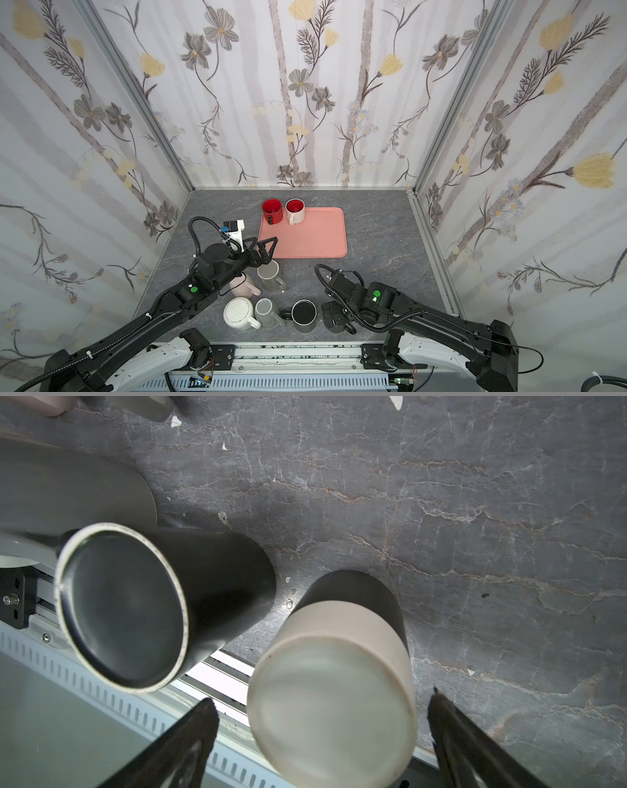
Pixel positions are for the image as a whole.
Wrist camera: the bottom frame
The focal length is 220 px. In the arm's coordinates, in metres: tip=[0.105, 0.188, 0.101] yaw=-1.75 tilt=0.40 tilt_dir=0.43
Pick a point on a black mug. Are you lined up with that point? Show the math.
Black mug: at (136, 605)
Spot straight below the gripper: (319, 710)
Error right in the picture ≈ -0.091 m
Error up in the picture ≈ 0.038 m
Picture right, in the arm's axes = (cos(yaw), sin(yaw)) = (cos(-1.75), sin(-1.75)) = (-0.178, -0.984)
Picture up, in the arm's axes = (-sin(yaw), cos(yaw)) = (0.984, -0.178)
Move = error right × picture right + error up × picture up = -0.091 × (-0.178, -0.984) + 0.038 × (0.984, -0.178) = (0.054, 0.083) m
Goal = tip + move = (0.105, 0.188) + (0.054, 0.083) = (0.159, 0.271) m
Distance to move = √(0.054² + 0.083²) = 0.099 m
Lined up (within 0.02 m)? 0.099 ≥ 0.02, so no
